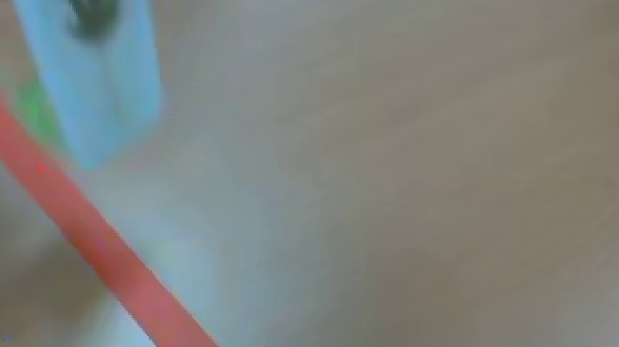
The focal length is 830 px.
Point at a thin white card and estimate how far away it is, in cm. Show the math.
Position in the image: (83, 15)
Opposite edges: (29, 43), (149, 13)
Size in the image = sqrt((149 - 29)^2 + (43 - 13)^2) = 124 px
Actual size: about 4.1 cm
Depth = focal length * actual size / size in the image = 830 * 4.1 / 124 = 27.4 cm
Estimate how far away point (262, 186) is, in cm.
36.8
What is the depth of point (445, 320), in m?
0.34
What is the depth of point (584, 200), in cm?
39.6
